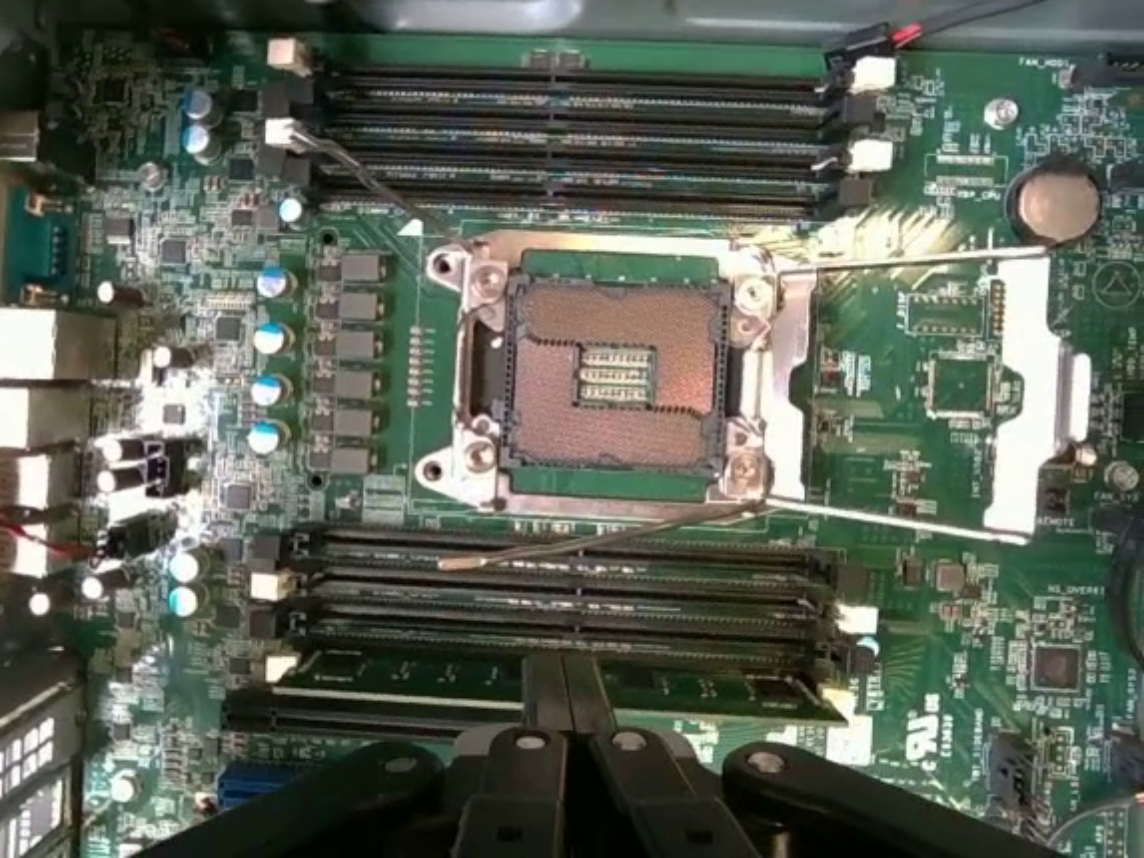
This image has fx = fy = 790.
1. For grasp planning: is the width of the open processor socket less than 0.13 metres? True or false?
true
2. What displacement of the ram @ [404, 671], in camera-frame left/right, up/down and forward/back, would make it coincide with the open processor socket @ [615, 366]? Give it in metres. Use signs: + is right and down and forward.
[0.056, -0.078, 0.013]
